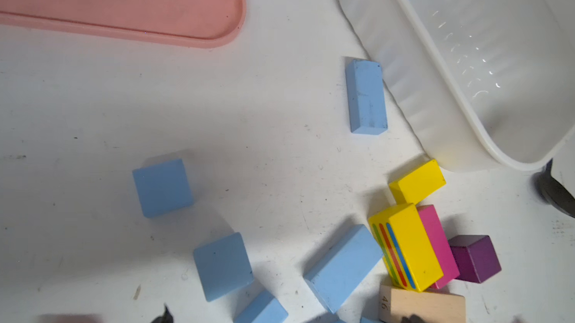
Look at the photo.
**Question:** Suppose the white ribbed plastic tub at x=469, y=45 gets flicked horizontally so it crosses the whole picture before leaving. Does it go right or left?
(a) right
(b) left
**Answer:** b

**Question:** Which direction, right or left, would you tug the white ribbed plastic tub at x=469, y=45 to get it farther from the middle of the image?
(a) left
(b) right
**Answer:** b

